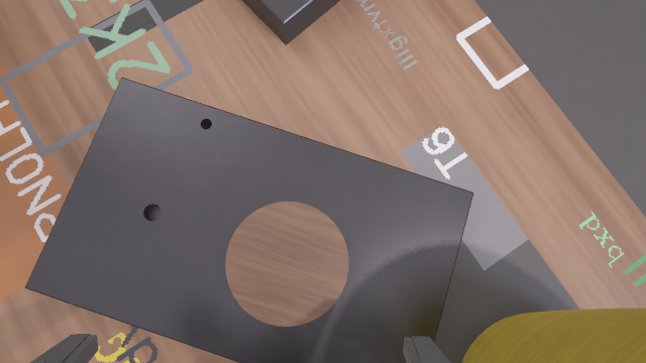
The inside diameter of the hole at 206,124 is 0.004 meters.
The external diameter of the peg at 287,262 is 0.043 meters.
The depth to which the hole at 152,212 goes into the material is 0.005 meters.
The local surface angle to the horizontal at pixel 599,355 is 86°.
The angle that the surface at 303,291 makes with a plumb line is 90°.
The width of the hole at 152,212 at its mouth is 0.007 meters.
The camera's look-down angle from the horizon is 78°.
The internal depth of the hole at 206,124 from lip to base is 0.007 meters.
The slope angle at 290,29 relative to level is 90°.
